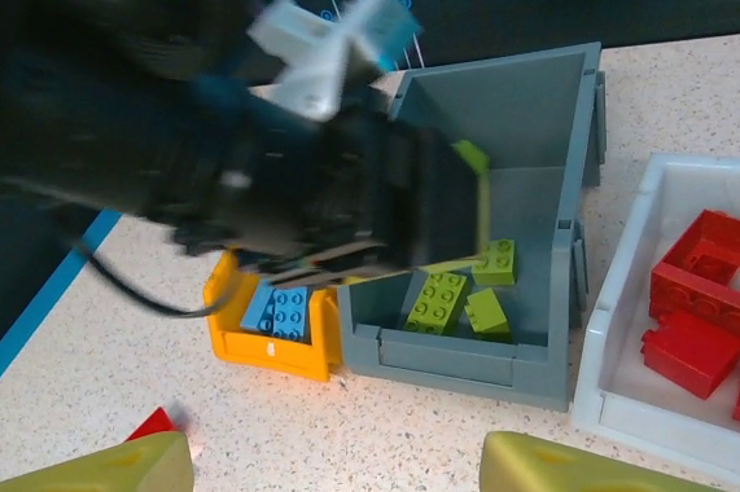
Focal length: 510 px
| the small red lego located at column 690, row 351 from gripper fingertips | 28.9 cm |
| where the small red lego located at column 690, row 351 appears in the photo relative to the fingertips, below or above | above |
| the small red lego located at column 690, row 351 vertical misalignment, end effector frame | 10.0 cm down |
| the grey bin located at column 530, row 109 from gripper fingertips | 39.9 cm |
